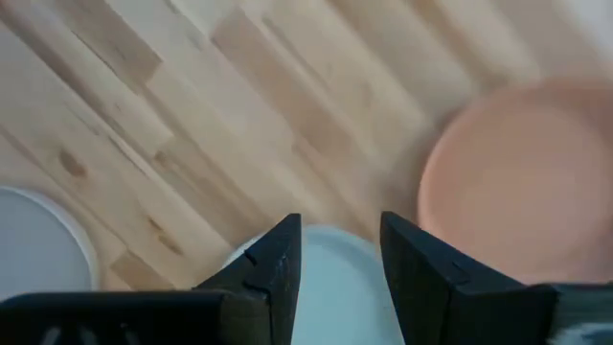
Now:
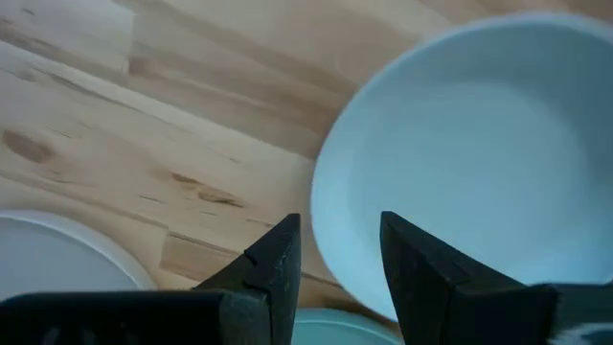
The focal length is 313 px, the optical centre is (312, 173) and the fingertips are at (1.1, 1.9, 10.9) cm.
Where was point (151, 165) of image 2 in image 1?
[139, 208]
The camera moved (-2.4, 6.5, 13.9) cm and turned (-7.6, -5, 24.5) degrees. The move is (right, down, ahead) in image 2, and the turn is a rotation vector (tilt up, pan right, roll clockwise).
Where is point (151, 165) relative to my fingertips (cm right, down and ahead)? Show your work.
Match in image 1: (139, 208)
Lens distortion: small
Corrected for the turn = (139, 208) rotated by (7.6, 5, -24.5) degrees = (195, 226)
Disparity in y = 226 - 165 = 61 px
Pixels from centre = 226 - 173 = 53 px
Depth = (focal length * move down - pixels from centre * move ahead) / disparity = (313 * 6.5 - 53 * 13.9) / 61 = (2034.5 - 736.7) / 61 = 1297.8 / 61 = 21.3 cm
Right of the camera: about -11.1 cm
Down from the camera: about -0.5 cm
Offset = (right, down, depth) - fingertips = (-11.1, -0.5, 21.3) - (1.1, 1.9, 10.9) = (-12.2, -2.4, 10.4) cm
Would closing now pinch that exact spot? no
